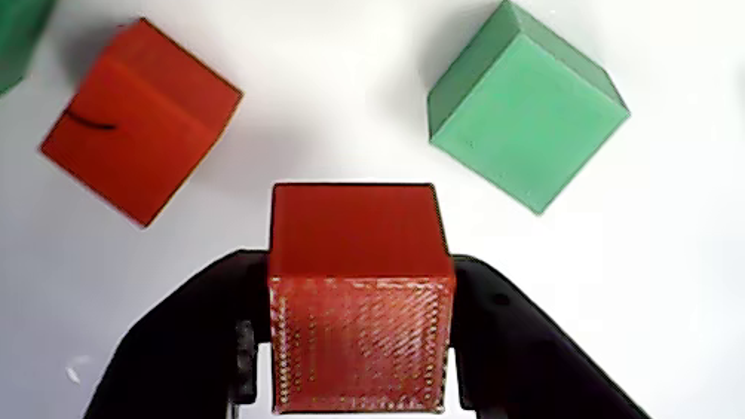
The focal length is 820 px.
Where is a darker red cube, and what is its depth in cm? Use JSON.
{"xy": [149, 110], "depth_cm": 11.9}
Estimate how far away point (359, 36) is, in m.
0.13
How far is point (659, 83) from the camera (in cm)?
12.7
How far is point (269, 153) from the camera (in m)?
0.14
